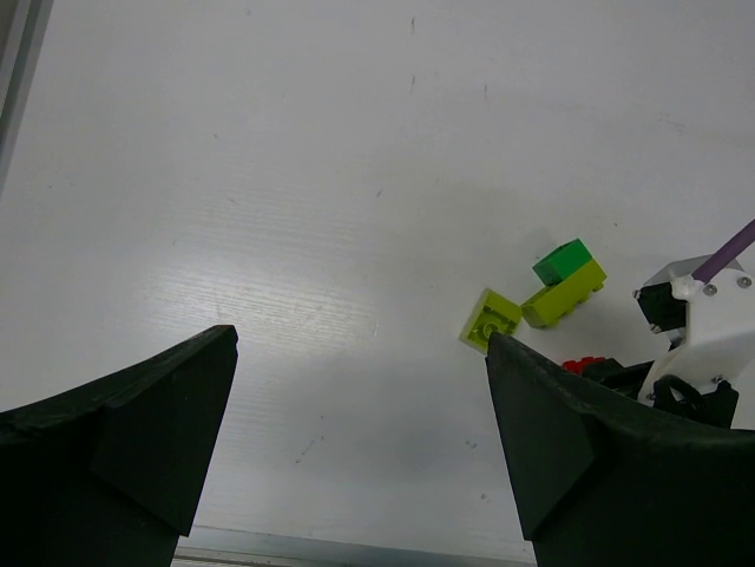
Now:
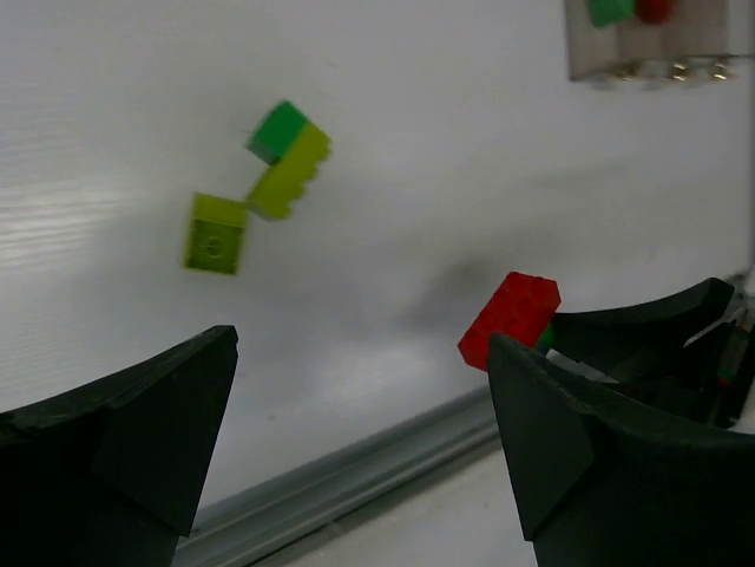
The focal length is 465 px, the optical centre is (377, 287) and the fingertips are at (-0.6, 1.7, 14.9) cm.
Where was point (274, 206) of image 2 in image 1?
[544, 316]
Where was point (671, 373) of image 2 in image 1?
out of view
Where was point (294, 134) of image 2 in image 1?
[576, 265]
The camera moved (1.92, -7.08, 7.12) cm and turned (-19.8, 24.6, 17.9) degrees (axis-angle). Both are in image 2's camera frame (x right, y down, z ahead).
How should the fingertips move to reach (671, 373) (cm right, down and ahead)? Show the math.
Match in image 1: out of view, so can't triangulate
Depth by eye ~ 23.8 cm
Right of the camera ~ 15.3 cm
Down from the camera ~ 4.5 cm
From the fingertips = (right, down, depth) - fingertips = (15.3, 4.5, 23.8) - (-0.6, 1.7, 14.9) = (15.9, 2.8, 8.9) cm
If I closed now, would that point be between the fingertips? no
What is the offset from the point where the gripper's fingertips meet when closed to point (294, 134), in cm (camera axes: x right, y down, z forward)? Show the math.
Match in image 1: (576, 265)
Lens distortion: small
Corrected for the turn = (576, 265) rotated by (19.8, -24.6, -17.9) degrees = (332, 72)
Shift in y = 72 - 134 = -62 px
Pixels from centre = 72 - 287 = -215 px
Depth = (focal length * move down - pixels from centre * move ahead) / shift = (465 * (-7.08) - (-215) * 7.12) / (-62) = (-3292.2 - (-1530.8)) / (-62) = -1761.4 / (-62) = 28.4 cm
Right of the camera = (x - centre x) * depth / focal length = (294 - 377) * 28.4 / 465 = -5.1 cm
Down from the camera = (y - centre y) * depth / focal length = (134 - 287) * 28.4 / 465 = -9.3 cm
From the fingertips = (right, down, depth) - fingertips = (-5.1, -9.3, 28.4) - (-0.6, 1.7, 14.9) = (-4.5, -11.0, 13.5) cm
If I closed now, would that point be between the fingertips? no
